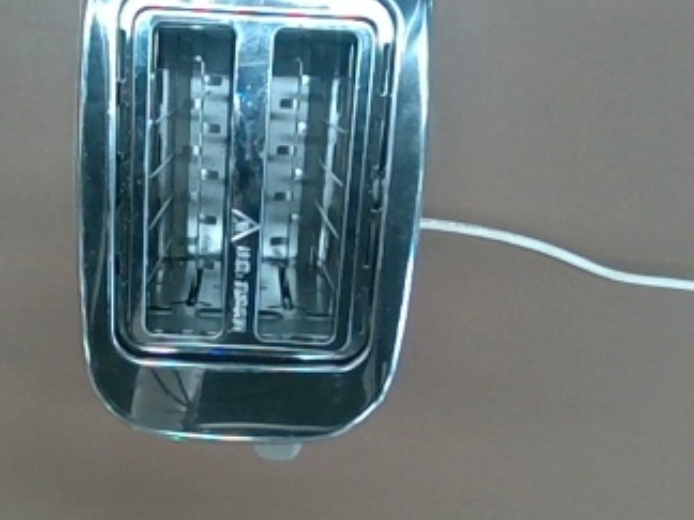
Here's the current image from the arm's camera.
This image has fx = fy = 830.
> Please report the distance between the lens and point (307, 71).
15.2 inches
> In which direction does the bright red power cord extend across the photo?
The cord is white rather than red, and it extends towards the right edge of the photo.
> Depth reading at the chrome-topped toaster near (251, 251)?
14.6 inches
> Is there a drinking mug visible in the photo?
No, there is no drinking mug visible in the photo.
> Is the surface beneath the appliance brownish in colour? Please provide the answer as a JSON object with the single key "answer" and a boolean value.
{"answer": true}
